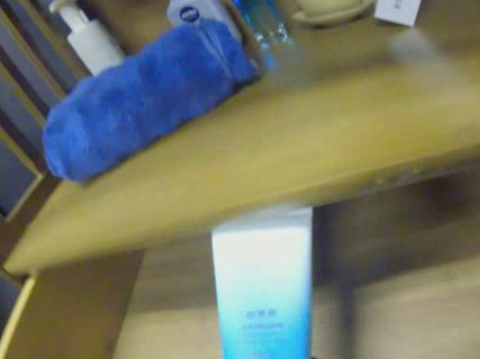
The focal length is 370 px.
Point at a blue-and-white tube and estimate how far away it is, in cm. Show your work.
Pixel: (261, 313)
Edge pixels: (219, 333), (310, 333)
Apparent span = 310 - 219 = 91 px
Actual span ~ 3.4 cm
Distance = focal length * actual span / apparent span = 370 * 3.4 / 91 = 13.8 cm
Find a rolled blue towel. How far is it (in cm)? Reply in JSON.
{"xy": [143, 99], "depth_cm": 22.6}
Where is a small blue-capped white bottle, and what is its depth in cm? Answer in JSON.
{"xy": [193, 1], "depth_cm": 31.5}
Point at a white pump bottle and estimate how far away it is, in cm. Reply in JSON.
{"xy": [88, 36], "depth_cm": 31.7}
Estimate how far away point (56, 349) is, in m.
0.232
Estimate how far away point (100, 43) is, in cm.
33.1
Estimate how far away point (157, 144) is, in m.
0.255
